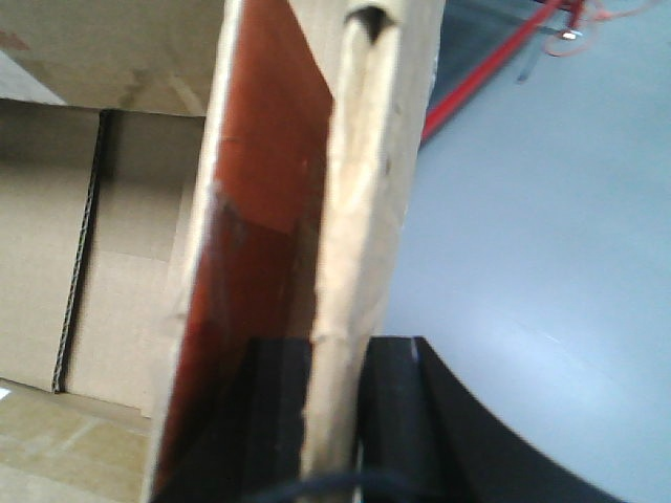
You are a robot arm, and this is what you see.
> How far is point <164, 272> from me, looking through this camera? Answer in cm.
Looks like 29.6 cm.
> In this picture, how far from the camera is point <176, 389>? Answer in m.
That's 0.099 m.
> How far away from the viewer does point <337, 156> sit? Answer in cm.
9.9 cm.
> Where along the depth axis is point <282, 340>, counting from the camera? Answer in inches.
Roughly 4.0 in.
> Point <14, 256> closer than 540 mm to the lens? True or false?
true
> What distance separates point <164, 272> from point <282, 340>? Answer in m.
Around 0.214 m, point to point.
